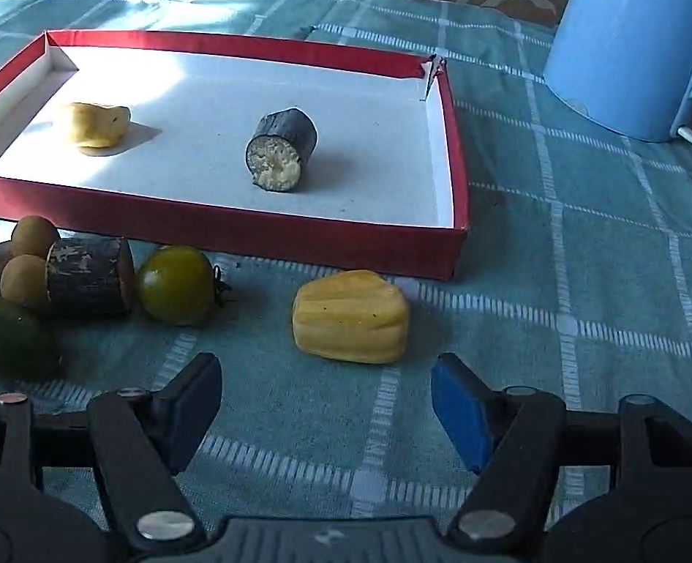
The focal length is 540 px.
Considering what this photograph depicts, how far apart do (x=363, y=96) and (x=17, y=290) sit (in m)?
0.274

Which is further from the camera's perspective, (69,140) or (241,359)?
(69,140)

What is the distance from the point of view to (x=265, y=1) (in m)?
0.530

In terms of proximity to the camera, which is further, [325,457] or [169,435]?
[325,457]

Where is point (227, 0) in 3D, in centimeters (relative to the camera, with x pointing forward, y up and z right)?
(51.8, 29.7, -12.5)

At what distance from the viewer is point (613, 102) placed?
0.424 m

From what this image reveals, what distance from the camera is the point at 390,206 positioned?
30.9cm

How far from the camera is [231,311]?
0.247 m

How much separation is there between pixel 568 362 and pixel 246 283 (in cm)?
16.2

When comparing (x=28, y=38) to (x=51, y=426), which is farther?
(x=28, y=38)

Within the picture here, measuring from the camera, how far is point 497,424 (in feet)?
0.303

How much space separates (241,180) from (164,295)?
109 millimetres

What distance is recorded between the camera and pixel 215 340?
0.235 metres

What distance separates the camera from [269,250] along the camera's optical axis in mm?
265

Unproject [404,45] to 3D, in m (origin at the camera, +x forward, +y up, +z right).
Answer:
(0.484, 0.223, 0.057)

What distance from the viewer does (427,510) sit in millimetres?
194

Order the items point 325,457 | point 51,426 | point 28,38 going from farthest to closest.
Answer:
point 28,38
point 325,457
point 51,426

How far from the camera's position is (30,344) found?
19.3 centimetres

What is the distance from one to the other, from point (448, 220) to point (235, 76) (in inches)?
8.02

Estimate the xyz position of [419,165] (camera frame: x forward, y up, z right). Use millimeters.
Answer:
(340, 73, 47)

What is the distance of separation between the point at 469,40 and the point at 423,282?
1.177 feet

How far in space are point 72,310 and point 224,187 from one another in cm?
11.8

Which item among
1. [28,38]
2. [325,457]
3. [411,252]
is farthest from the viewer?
[28,38]
